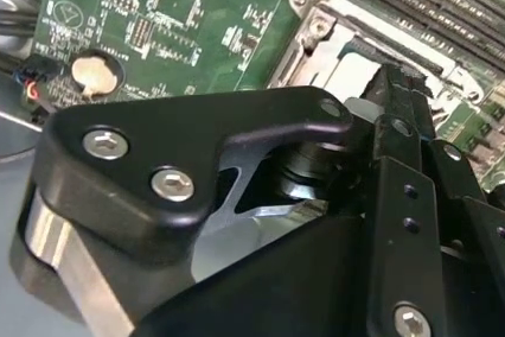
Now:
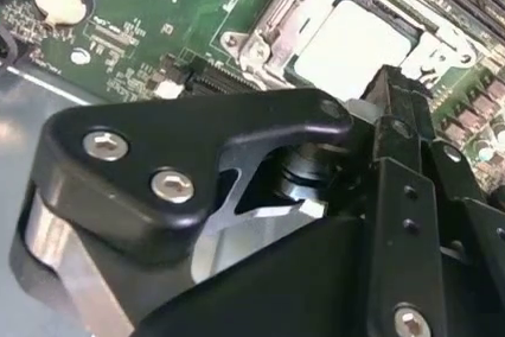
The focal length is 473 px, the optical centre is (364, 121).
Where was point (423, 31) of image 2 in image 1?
[428, 75]
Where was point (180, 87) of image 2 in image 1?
hidden
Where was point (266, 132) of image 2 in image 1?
on the gripper
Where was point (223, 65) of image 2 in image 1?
hidden
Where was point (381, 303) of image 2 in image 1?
on the gripper
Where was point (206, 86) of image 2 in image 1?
hidden
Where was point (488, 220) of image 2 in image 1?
on the gripper
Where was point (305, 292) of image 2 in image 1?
on the gripper
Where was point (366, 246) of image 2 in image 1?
on the gripper
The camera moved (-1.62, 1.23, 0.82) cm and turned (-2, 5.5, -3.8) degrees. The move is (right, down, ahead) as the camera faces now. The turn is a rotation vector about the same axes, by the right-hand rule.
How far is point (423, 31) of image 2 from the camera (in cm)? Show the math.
In image 1: (428, 75)
Lens distortion: small
With the camera's turn undone = (428, 75) rotated by (2, -5.5, 3.8) degrees = (386, 62)
Parallax in x = 386 - 423 = -37 px
Pixels from centre = 386 - 364 = 22 px
Depth = (focal length * move right - pixels from centre * move ahead) / parallax = (473 * (-1.62) - 22 * 0.82) / (-37) = (-766.26 - 18.04) / (-37) = -784.3 / (-37) = 21.2 cm
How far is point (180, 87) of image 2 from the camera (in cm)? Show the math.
In image 1: hidden, so can't triangulate
Estimated depth ~ 20.8 cm
